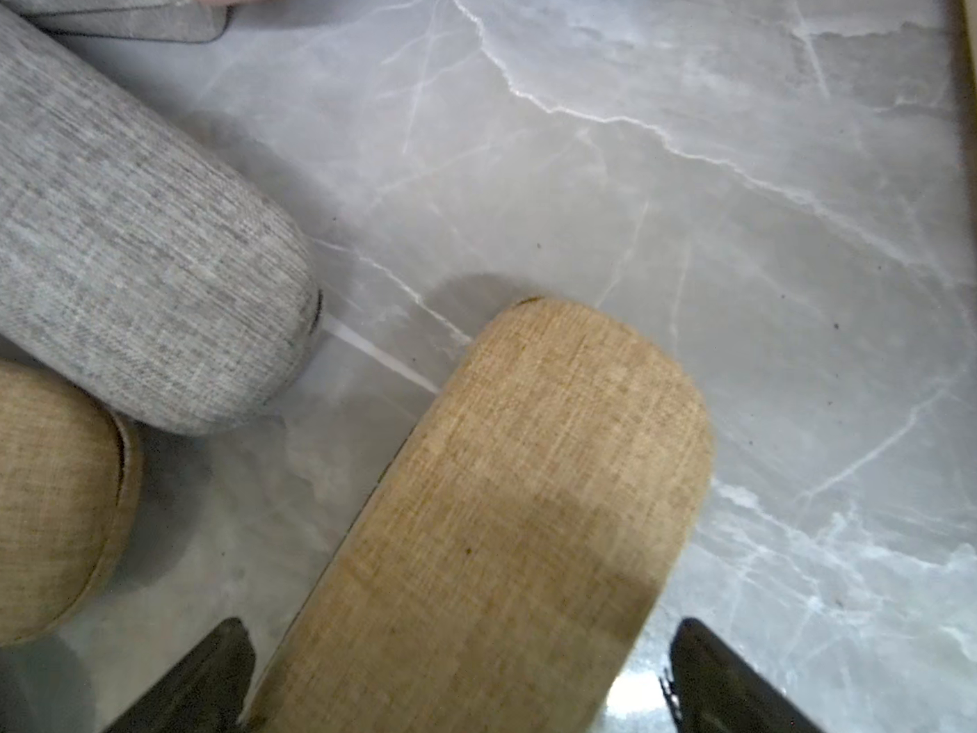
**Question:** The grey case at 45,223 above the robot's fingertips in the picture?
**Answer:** yes

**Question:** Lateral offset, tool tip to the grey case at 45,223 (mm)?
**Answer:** left by 89

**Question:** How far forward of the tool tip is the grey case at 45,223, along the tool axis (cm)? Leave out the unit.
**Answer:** 4.2

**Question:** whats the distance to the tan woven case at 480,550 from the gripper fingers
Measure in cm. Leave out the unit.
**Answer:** 2.0

